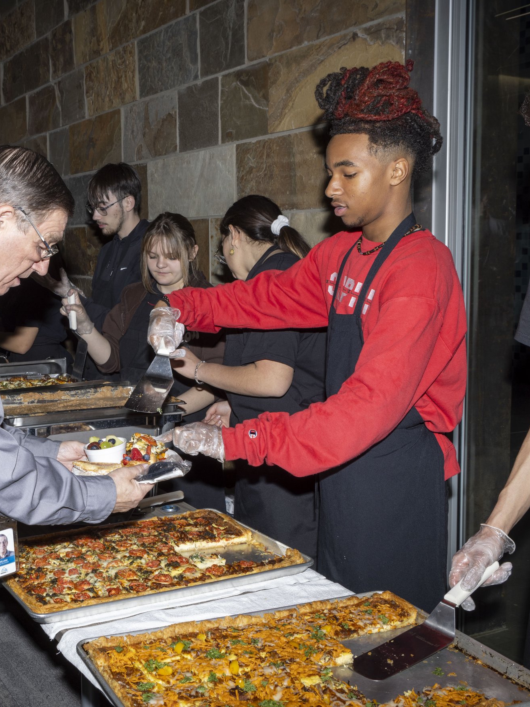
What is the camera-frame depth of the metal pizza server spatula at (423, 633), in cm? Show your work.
Edge pixels: (354, 669), (499, 564)
True size across the view: about 35.6 cm
Size in the image = sqrt((499 - 354)^2 + (669 - 564)^2) = 179 px
Focal length: about 750 px
Distance from the camera = focal length * true size / size in the image = 750 * 35.6 / 179 = 149.2 cm
